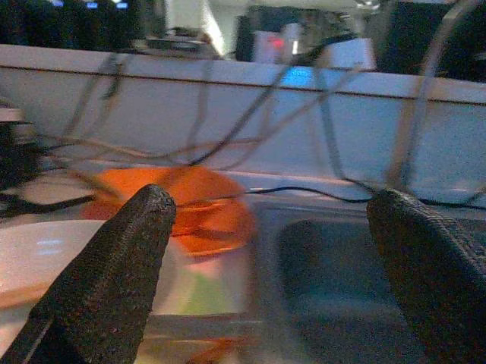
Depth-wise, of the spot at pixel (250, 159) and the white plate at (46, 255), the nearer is the white plate at (46, 255).
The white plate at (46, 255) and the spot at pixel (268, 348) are 17 cm apart.
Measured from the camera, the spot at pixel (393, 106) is 51 cm away.
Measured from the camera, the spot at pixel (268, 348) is 22 cm away.
